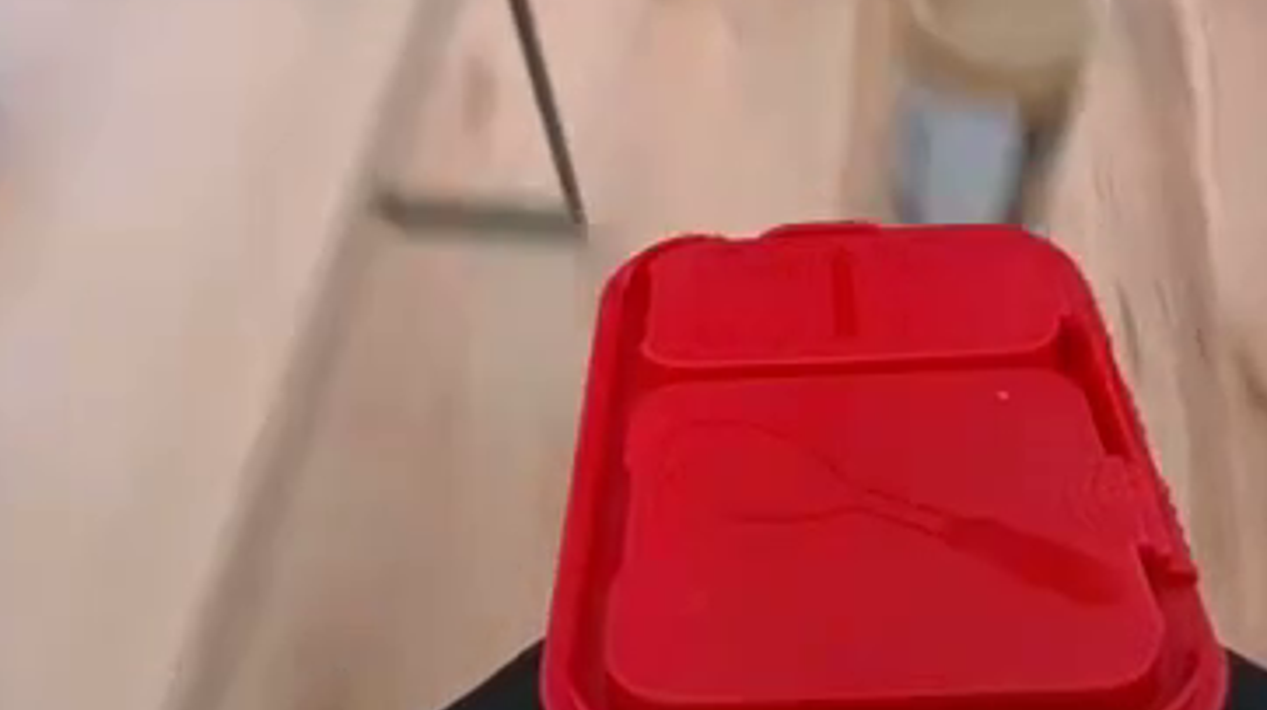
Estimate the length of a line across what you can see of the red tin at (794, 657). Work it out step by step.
Physical size ≈ 4.4 cm
Opposite edges: (547, 657), (1219, 657)
Apparent size = 1219 - 547 = 672 px
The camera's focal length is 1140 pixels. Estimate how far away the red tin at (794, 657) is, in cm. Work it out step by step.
Distance from the camera = focal length * physical size / apparent size = 1140 * 4.4 / 672 = 7.5 cm
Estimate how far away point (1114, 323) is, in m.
0.393
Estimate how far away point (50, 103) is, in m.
0.252
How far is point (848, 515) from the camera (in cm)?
8.1
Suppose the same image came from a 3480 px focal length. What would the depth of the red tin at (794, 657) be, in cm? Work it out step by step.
Distance from the camera = focal length * physical size / apparent size = 3480 * 4.4 / 672 = 22.8 cm
